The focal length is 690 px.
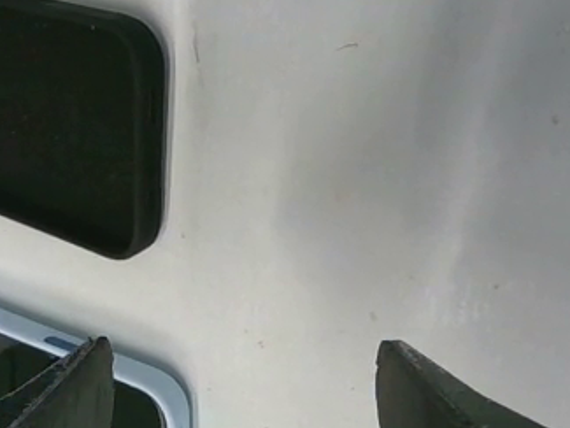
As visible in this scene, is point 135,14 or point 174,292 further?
point 174,292

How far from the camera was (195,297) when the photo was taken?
0.739 ft

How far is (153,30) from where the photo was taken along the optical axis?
202 millimetres

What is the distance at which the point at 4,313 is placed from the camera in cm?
27.0

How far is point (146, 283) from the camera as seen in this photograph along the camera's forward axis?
23.4 cm

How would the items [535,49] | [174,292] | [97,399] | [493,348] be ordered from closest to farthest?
[97,399], [535,49], [493,348], [174,292]

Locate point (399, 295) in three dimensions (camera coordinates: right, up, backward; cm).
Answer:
(3.1, -2.3, -19.0)

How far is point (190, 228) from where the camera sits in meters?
0.217

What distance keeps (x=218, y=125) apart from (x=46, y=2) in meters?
0.066

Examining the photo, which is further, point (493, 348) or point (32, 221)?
point (32, 221)

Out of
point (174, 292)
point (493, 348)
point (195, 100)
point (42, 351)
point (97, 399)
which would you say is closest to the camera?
point (97, 399)

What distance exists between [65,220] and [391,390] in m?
0.145

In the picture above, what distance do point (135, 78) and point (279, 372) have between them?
0.101 meters

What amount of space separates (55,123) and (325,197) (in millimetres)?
95

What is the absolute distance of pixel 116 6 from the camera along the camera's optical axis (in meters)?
0.205

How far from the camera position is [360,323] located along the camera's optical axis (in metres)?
0.198

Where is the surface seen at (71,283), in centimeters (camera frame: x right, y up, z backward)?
(-8.1, -2.6, -25.3)

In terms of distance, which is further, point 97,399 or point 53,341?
point 53,341

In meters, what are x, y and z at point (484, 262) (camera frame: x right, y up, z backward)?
(0.050, -0.012, -0.175)

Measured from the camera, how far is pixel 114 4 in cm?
20.5

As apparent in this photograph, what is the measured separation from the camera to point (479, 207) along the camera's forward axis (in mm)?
172

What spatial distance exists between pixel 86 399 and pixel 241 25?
0.360 ft

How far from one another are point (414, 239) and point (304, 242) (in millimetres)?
33
